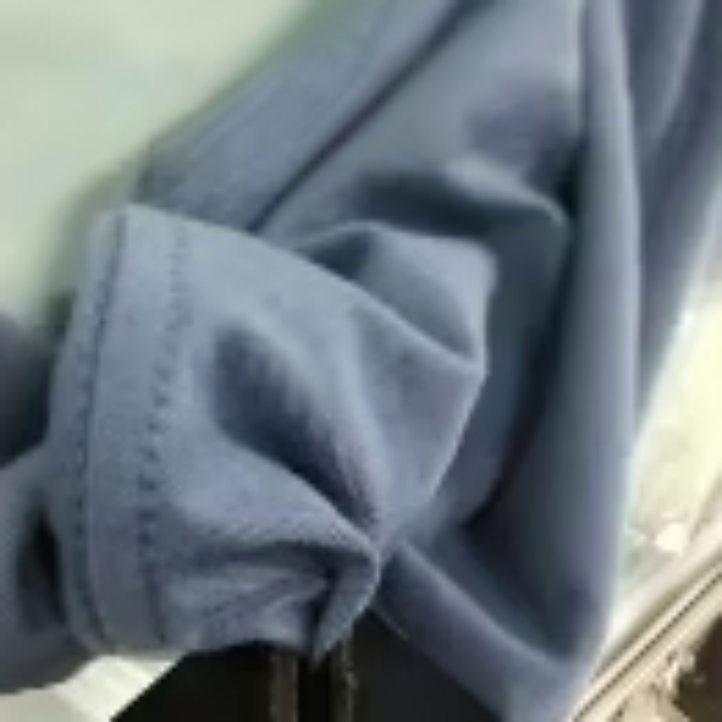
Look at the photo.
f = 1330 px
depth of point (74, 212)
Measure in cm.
18.6 cm.
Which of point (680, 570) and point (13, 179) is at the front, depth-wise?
Point (13, 179).
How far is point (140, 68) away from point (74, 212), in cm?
2.2 cm.
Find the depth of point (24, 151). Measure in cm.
17.4 cm.
